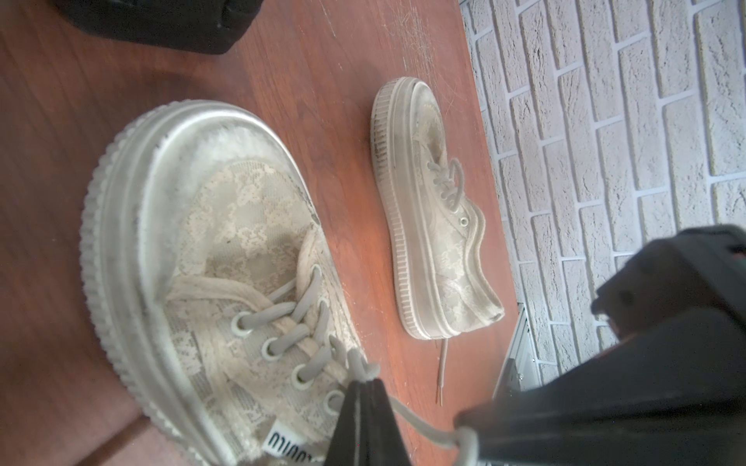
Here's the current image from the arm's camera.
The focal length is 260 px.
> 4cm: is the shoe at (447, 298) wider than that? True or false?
True
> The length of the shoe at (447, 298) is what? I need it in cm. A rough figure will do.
~23cm
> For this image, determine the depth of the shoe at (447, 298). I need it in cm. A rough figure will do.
~24cm
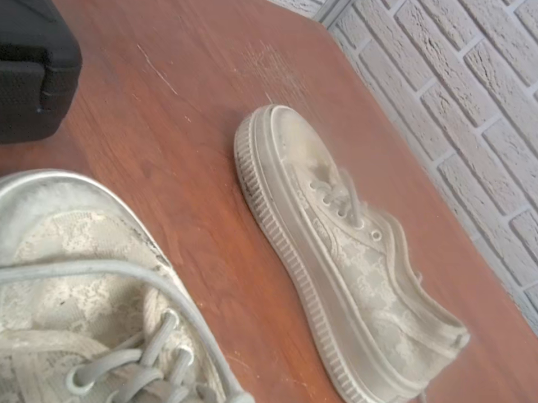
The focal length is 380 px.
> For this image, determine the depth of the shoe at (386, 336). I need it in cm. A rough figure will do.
~24cm
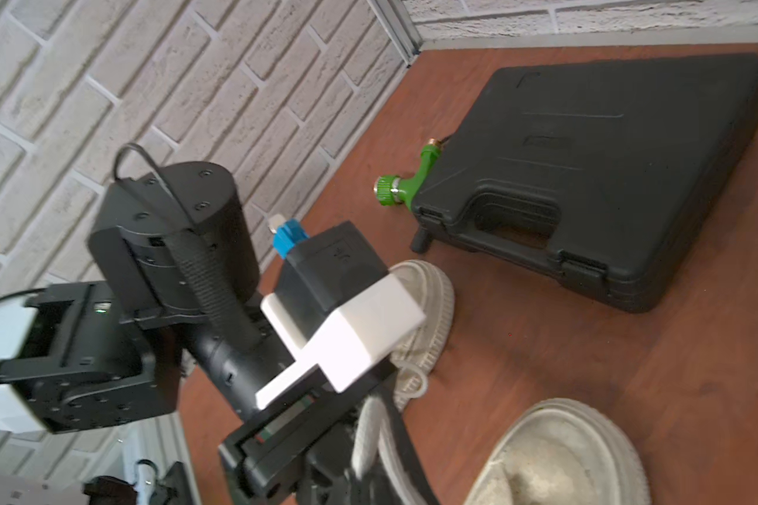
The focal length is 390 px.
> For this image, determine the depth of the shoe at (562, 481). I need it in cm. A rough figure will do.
~25cm
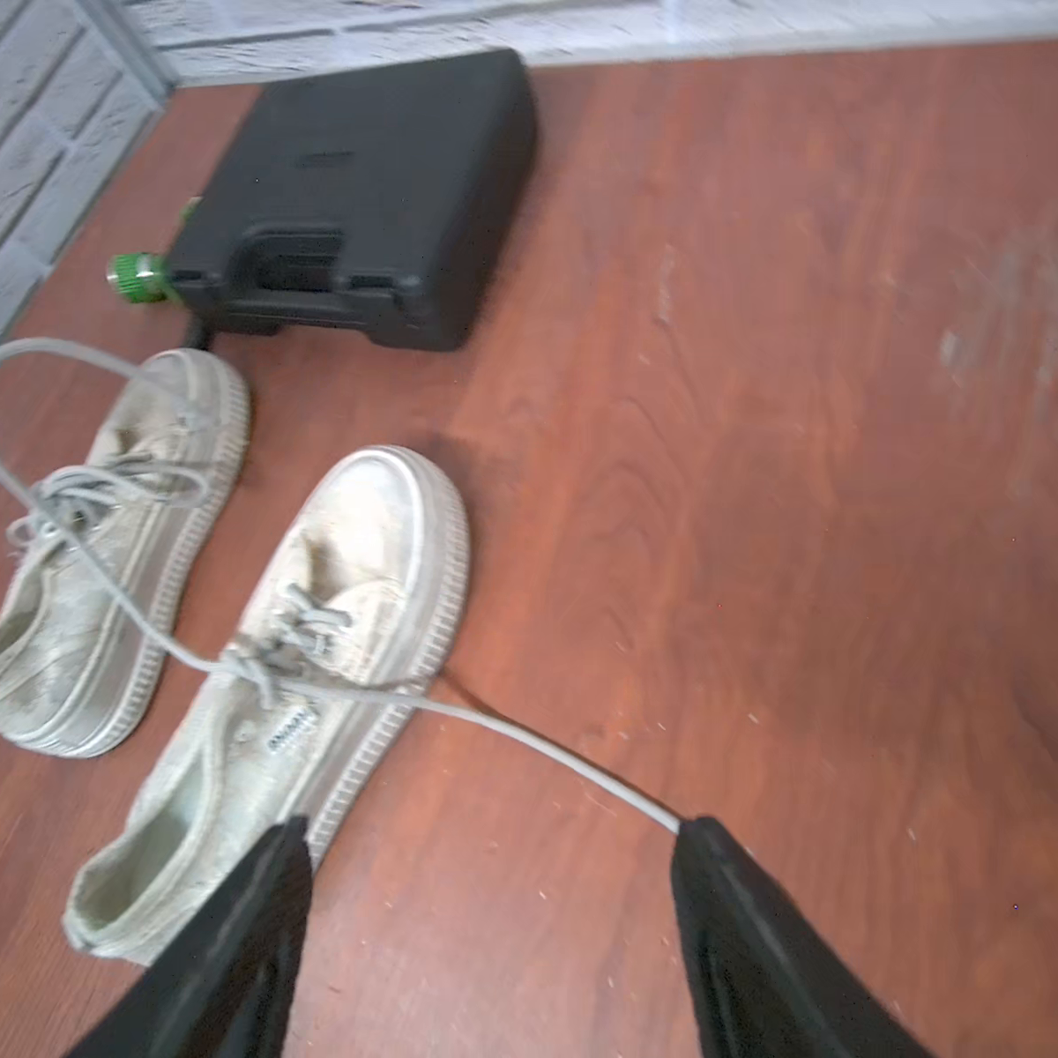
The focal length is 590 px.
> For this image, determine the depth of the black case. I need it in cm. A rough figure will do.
~36cm
